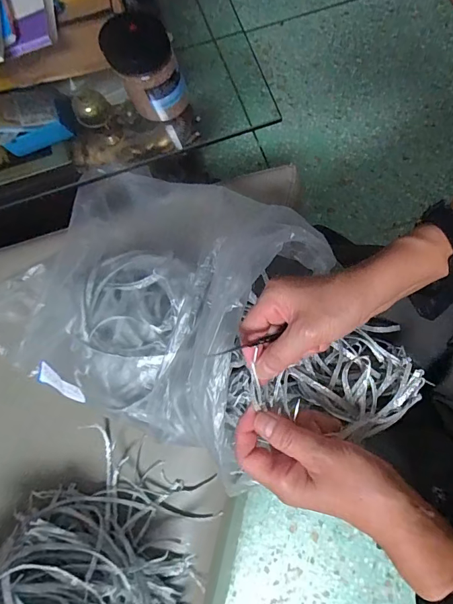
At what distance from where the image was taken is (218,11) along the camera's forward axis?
45.62 inches

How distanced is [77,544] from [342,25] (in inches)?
54.52

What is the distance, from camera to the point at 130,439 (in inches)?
20.41

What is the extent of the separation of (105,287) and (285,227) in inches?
8.56

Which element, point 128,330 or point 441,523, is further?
point 128,330

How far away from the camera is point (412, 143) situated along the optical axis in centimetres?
95.0

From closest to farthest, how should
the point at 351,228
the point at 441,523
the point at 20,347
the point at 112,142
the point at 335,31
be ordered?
the point at 441,523 < the point at 20,347 < the point at 112,142 < the point at 351,228 < the point at 335,31

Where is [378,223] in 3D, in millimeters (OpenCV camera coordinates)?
(387, -203, 916)

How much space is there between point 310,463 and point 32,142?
1019 mm

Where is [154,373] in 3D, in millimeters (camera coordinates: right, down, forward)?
(-62, 65, 413)

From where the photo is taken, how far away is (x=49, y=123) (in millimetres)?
976

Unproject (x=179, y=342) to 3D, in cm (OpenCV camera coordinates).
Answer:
(-3.8, 3.4, 40.1)

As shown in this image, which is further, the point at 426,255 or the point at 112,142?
the point at 112,142

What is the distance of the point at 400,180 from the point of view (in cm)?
92.8

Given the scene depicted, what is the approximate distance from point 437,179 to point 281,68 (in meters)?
0.56

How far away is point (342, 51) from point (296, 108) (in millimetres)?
268

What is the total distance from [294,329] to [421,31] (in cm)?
129.6

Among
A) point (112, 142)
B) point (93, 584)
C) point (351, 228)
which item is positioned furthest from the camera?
point (351, 228)

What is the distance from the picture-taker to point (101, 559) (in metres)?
0.44

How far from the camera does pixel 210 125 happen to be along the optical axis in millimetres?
1043

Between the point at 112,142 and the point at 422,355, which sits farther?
the point at 112,142

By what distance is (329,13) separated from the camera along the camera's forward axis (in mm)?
1124

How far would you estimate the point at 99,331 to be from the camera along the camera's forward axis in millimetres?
448
